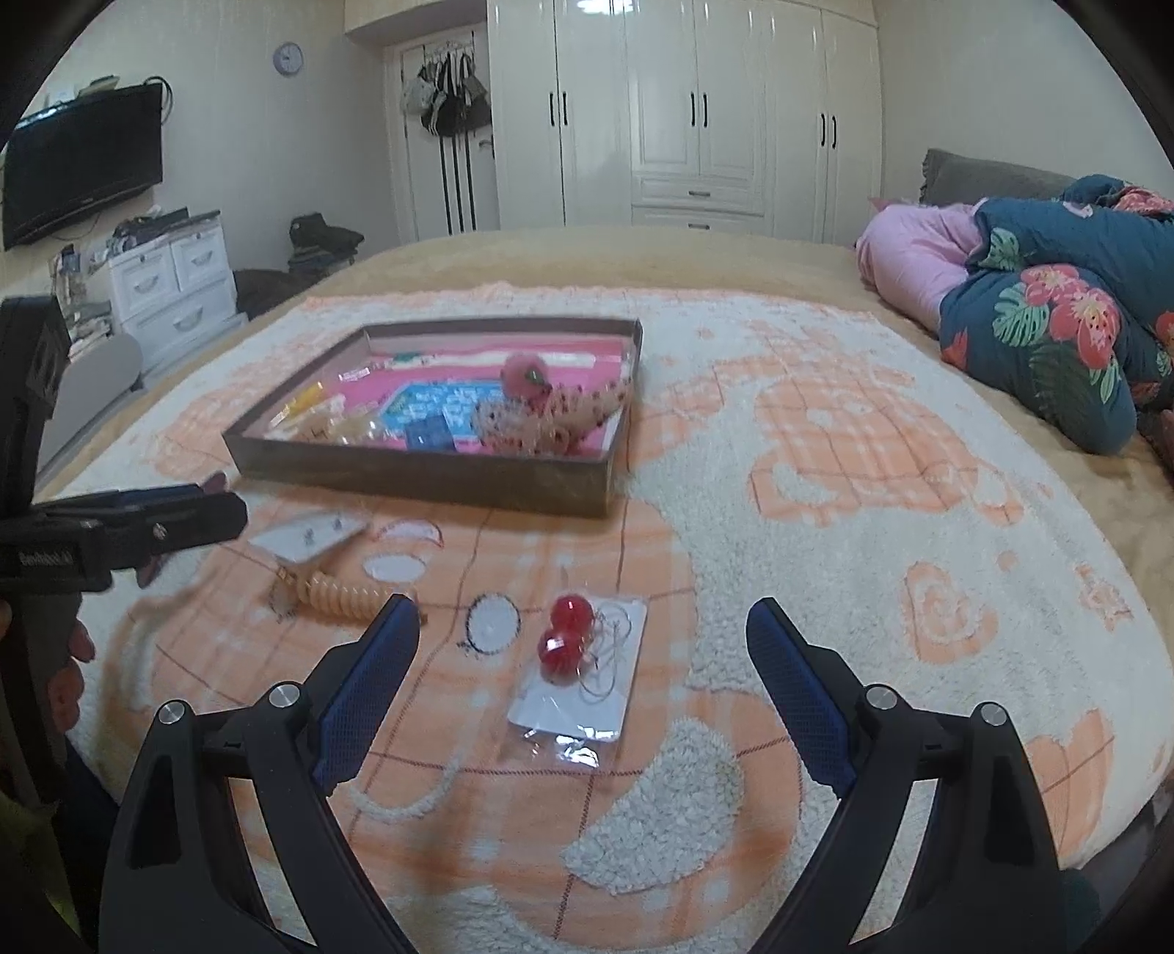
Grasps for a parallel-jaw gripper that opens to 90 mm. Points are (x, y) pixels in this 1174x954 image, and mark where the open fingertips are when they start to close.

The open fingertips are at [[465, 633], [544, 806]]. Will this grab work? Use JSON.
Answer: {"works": false, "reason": "slips"}

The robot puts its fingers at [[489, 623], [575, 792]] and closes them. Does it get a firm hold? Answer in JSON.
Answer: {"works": false, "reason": "slips"}

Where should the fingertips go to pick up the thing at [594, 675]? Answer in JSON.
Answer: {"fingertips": [[539, 603], [639, 760]]}

